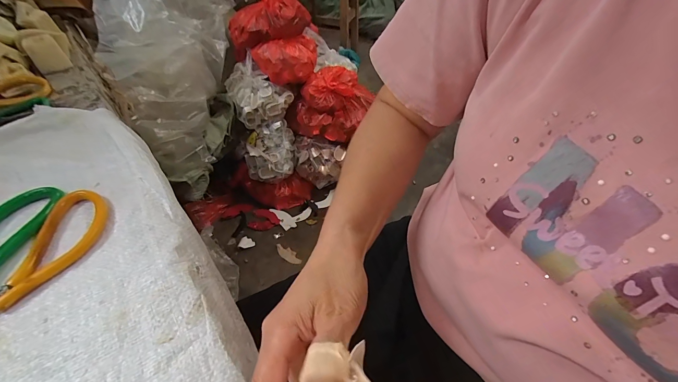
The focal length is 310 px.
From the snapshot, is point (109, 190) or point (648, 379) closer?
point (648, 379)

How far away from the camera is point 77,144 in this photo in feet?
1.12

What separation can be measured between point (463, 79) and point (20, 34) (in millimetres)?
588

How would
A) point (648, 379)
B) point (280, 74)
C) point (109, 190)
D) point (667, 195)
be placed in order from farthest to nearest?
1. point (280, 74)
2. point (109, 190)
3. point (648, 379)
4. point (667, 195)

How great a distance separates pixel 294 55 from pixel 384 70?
0.82m

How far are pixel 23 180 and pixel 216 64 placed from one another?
84.4cm

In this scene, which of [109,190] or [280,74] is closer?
[109,190]

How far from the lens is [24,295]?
23.5 cm

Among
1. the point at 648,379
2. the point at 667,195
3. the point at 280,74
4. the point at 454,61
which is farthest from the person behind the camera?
the point at 280,74

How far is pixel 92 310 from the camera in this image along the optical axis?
0.23 meters

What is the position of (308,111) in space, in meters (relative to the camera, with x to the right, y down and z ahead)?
(-0.106, -0.276, 1.066)

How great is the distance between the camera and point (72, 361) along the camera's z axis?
8.20 inches

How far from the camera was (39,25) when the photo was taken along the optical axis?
0.45 m

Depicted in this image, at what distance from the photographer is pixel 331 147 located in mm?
1120

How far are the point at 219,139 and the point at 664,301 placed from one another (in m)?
1.04

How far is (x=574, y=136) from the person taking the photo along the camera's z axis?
16.8 cm

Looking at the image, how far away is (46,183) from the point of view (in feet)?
1.00

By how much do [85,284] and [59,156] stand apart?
0.17m

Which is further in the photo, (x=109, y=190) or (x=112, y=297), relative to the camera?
(x=109, y=190)

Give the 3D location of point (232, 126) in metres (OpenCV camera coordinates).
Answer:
(-0.369, -0.224, 1.062)

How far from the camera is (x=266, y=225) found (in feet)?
3.66

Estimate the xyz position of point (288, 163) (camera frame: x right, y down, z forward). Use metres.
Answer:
(-0.184, -0.101, 1.109)

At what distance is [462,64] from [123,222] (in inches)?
12.64
